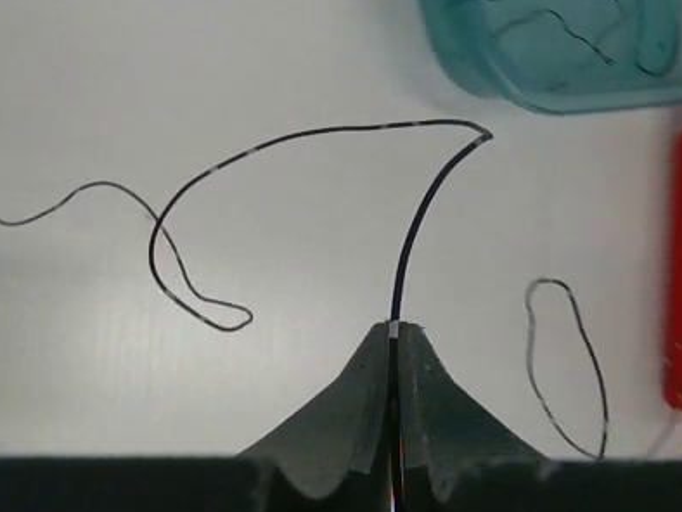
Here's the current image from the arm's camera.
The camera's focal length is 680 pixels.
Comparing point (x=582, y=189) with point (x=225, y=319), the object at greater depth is point (x=582, y=189).
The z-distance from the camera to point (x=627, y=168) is 58 centimetres.
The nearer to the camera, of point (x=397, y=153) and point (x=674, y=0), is point (x=397, y=153).
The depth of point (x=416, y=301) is 47 centimetres.
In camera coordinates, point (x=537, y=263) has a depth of 53 centimetres.
